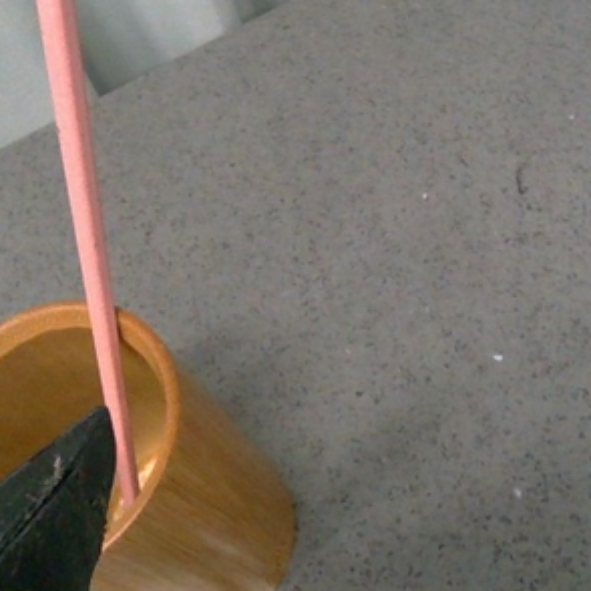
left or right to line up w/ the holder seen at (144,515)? It's left for the holder seen at (144,515).
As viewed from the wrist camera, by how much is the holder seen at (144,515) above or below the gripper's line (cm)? Shift 7.1 centimeters down to line up.
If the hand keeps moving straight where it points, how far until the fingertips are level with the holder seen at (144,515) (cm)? Around 4.4 centimeters to go.
